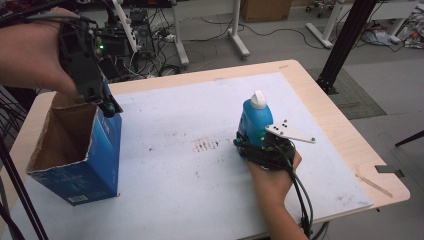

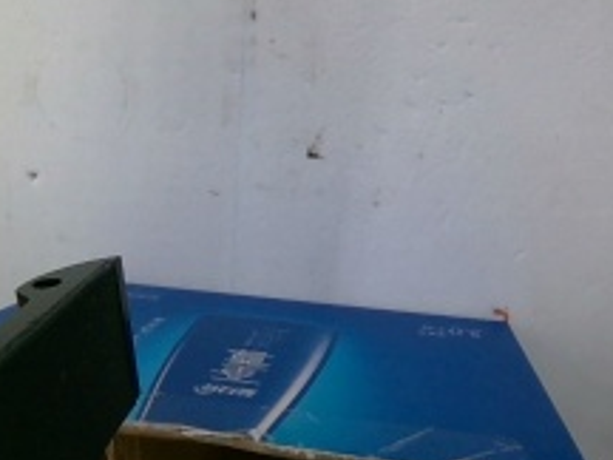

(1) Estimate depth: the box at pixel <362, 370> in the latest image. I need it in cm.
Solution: 24.6
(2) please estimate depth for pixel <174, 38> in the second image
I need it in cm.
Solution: 33.5
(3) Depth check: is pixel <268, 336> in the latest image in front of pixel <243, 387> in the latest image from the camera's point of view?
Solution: No.
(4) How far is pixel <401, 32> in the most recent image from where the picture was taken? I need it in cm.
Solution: 31.9
